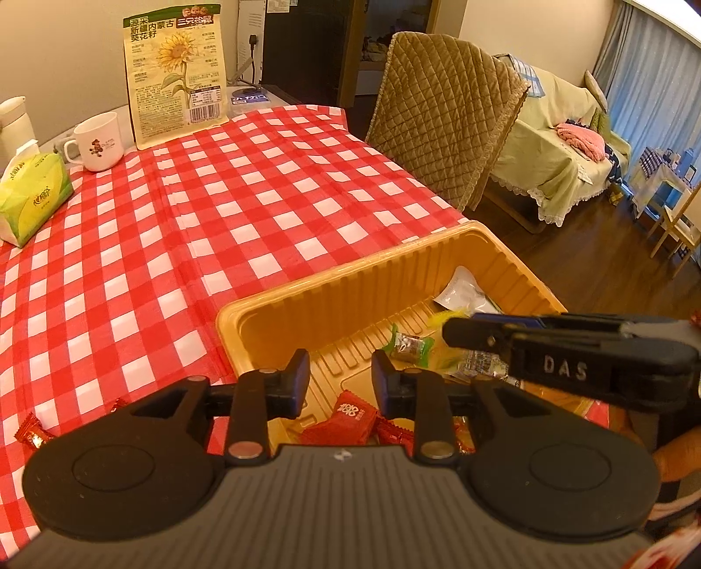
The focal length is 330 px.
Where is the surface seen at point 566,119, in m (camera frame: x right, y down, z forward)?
(2.093, -1.470, 2.250)

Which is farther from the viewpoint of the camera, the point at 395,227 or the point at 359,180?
the point at 359,180

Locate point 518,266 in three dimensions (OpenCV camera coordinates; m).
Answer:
(0.174, -0.011, 0.289)

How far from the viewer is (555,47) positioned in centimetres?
188.6

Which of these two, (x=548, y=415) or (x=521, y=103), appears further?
(x=521, y=103)

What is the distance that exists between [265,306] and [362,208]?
232 mm

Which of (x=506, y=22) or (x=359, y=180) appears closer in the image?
(x=359, y=180)

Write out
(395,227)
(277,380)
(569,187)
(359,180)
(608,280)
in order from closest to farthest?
(277,380) < (395,227) < (359,180) < (569,187) < (608,280)

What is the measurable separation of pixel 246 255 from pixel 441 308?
0.213 m

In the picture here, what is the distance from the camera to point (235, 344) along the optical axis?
20.3 centimetres

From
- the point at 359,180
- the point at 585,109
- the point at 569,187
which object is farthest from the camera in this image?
the point at 585,109

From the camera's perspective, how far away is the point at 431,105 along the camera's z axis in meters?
0.808

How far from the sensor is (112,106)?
0.862 m

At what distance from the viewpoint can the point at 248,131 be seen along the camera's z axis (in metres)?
0.542

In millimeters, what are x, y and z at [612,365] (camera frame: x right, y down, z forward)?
(98, 32, 85)

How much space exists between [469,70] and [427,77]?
132 mm

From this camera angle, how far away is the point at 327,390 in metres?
0.255

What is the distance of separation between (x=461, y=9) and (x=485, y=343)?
2.103m

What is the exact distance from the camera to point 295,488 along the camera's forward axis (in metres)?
0.050

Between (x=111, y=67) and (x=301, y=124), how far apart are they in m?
0.873

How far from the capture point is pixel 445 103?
77.4cm

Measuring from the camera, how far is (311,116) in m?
0.623

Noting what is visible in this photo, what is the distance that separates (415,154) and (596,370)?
36.65 inches
